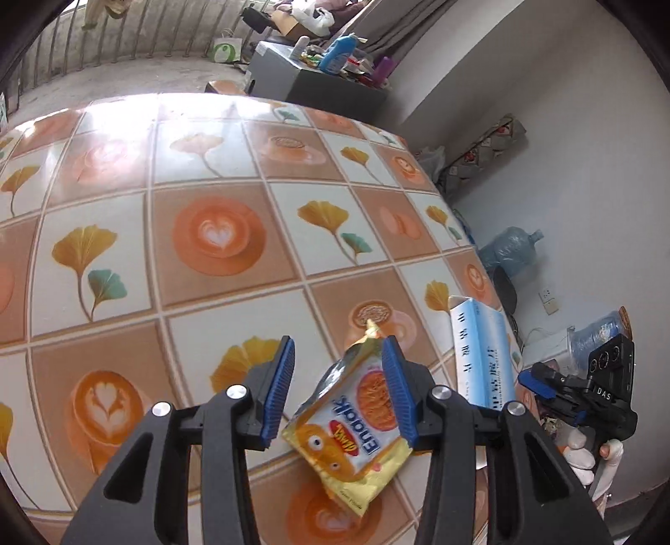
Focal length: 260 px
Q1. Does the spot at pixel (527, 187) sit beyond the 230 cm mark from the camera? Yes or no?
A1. no

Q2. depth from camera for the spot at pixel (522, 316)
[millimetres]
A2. around 1375 mm

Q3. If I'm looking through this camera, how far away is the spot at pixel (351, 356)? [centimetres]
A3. around 15.3 cm

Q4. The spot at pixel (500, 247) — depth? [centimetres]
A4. around 122.4 cm

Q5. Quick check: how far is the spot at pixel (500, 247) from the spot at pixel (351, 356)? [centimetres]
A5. around 142.9 cm

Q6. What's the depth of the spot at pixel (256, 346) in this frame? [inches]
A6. around 5.6 in

